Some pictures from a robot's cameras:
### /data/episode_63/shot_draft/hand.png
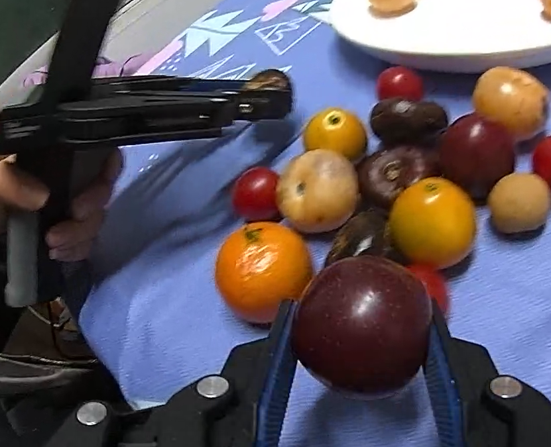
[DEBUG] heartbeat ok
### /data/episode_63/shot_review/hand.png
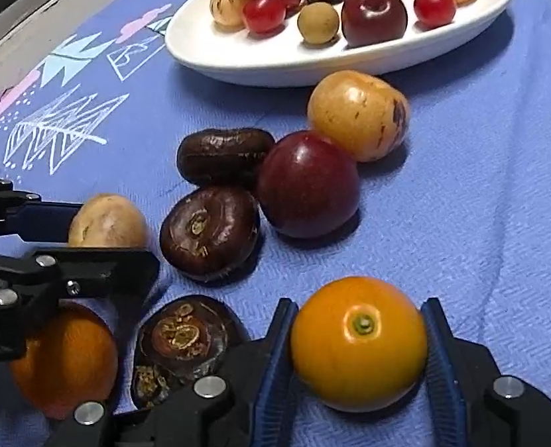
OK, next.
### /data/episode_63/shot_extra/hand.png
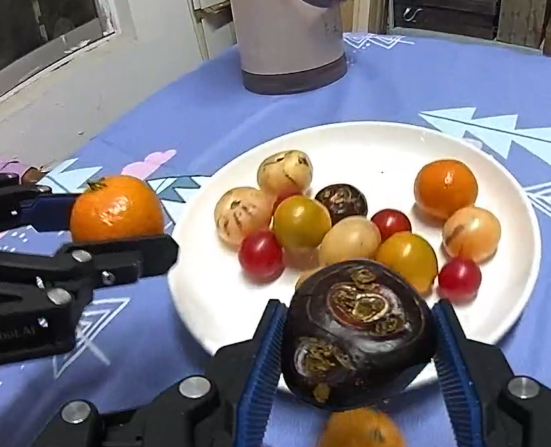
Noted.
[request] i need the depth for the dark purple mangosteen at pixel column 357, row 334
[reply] 0.101 m.
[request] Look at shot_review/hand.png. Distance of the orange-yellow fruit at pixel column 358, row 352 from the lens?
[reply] 0.094 m.
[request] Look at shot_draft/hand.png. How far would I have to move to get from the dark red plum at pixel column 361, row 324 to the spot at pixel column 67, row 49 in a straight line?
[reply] 0.177 m.
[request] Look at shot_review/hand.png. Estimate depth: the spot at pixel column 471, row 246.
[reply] 0.136 m.
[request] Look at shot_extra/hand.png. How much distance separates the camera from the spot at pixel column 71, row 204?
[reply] 0.184 m.
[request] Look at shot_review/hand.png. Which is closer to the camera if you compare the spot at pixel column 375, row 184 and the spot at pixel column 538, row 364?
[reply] The spot at pixel column 538, row 364.
